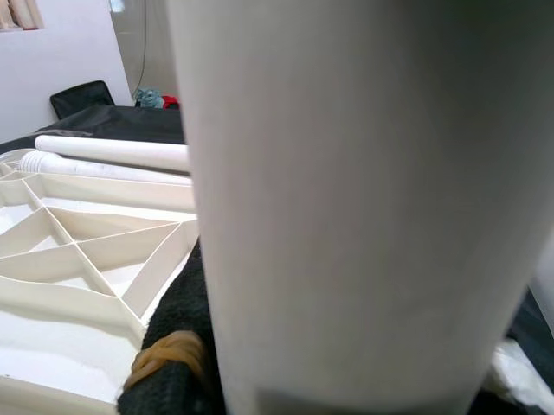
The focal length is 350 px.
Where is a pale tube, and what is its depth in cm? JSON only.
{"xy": [162, 156], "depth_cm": 41.1}
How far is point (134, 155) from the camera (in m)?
0.419
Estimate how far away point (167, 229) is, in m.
0.315
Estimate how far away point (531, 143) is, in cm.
4.5
